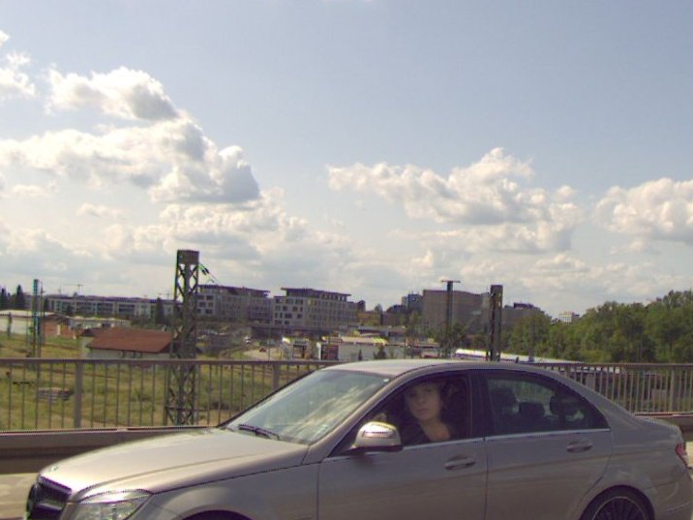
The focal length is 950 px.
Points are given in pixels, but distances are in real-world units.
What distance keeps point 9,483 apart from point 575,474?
514 centimetres

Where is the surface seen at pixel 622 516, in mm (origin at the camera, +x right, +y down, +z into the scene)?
(1839, 1637, 6174)

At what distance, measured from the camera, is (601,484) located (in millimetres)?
6042

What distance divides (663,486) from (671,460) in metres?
0.18

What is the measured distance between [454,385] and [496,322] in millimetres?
30939

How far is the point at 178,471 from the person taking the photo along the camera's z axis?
16.5 feet

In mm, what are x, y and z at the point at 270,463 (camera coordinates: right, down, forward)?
(-404, 1042, 5027)

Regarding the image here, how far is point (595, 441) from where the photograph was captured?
6.00 meters

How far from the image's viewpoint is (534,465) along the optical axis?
571cm

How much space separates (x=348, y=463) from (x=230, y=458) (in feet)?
2.18

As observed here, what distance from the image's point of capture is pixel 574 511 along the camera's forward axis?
5839 mm

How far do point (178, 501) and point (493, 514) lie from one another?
1868 mm

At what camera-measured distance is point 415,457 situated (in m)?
5.35

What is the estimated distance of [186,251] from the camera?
21799mm

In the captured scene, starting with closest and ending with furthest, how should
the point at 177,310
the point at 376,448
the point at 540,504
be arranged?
the point at 376,448 < the point at 540,504 < the point at 177,310

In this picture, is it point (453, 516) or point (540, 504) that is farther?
point (540, 504)

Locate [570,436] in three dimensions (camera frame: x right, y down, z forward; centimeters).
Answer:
(142, 106, 591)

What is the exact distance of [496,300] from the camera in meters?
36.6

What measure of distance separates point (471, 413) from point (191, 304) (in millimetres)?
16629

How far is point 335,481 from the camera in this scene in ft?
16.7

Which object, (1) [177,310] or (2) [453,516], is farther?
(1) [177,310]

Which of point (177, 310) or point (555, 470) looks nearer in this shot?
point (555, 470)

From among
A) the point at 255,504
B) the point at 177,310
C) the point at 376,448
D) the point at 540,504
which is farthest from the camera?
the point at 177,310
